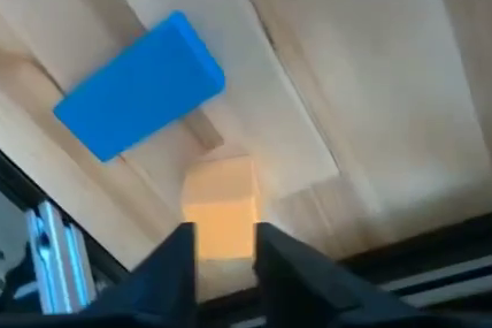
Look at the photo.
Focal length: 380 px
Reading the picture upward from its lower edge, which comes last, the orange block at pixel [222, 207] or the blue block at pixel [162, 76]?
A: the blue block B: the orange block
A
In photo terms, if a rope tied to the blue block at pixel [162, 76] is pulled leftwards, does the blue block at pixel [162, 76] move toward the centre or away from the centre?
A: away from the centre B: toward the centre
A
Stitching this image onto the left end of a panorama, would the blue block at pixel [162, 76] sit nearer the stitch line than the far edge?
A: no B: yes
A
